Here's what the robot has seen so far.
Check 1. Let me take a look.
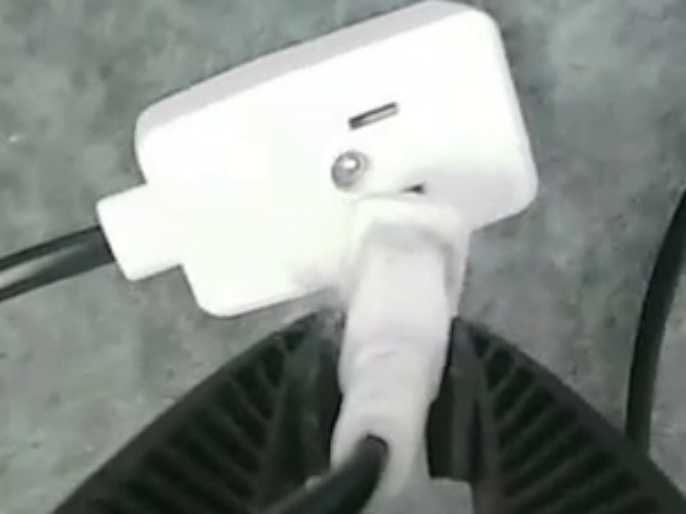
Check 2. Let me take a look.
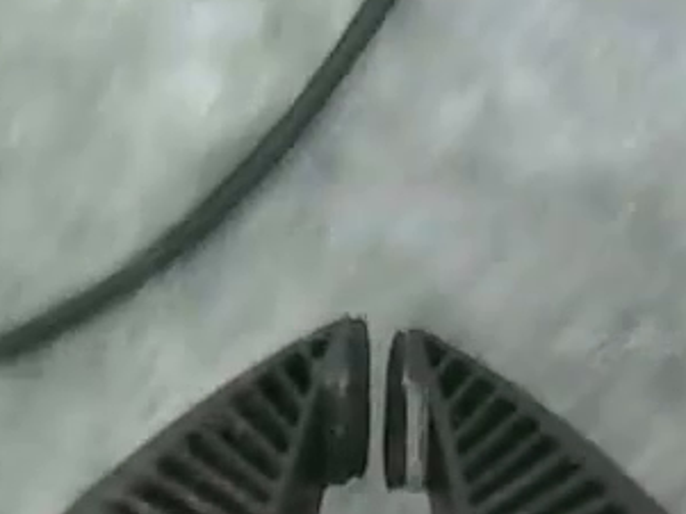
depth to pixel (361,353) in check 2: 0.126 meters
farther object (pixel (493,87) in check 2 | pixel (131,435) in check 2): pixel (493,87) in check 2
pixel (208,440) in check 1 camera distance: 0.107 meters
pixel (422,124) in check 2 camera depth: 0.160 meters
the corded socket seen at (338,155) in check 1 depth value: 0.137 meters
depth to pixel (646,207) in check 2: 0.163 meters
